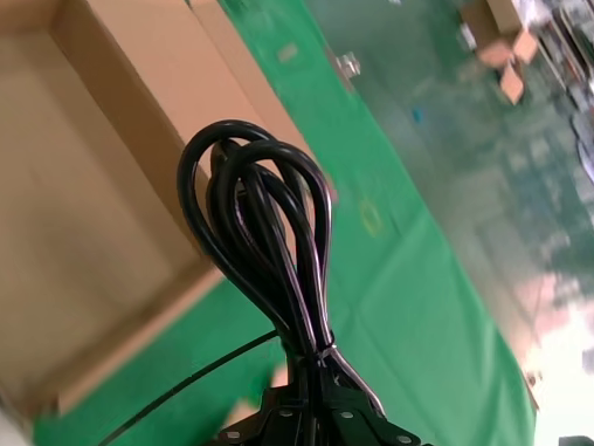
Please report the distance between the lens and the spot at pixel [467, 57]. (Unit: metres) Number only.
4.014
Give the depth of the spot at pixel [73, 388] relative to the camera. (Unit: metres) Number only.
0.277
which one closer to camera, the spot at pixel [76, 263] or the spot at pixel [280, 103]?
spot at pixel [76, 263]
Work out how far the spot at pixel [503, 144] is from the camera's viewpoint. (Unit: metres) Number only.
3.950
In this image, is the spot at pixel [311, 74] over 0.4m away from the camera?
Yes
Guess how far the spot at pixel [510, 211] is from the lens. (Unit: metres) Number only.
3.498
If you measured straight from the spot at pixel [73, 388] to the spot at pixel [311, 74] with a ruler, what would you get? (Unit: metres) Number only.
0.482
